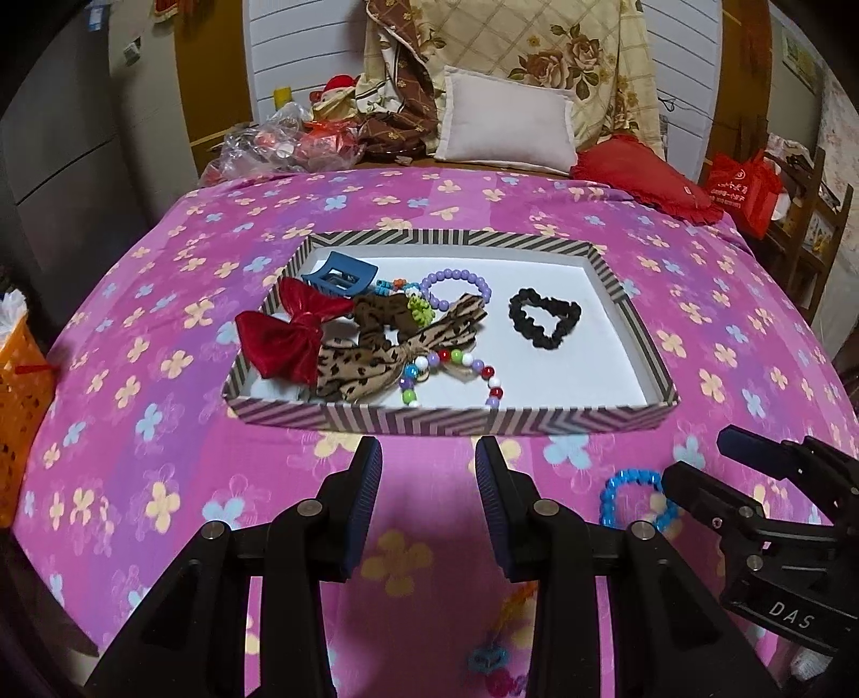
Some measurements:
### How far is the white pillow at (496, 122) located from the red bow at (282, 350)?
89.7 cm

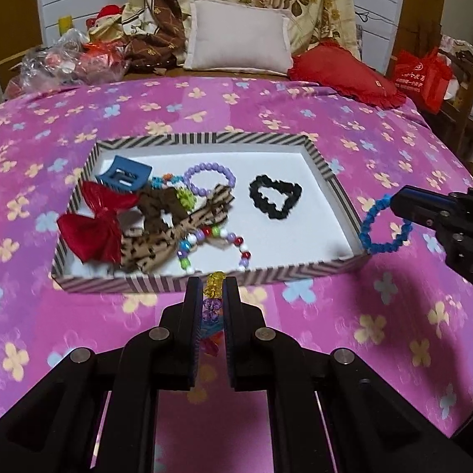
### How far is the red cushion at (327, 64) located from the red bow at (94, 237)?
88.0 cm

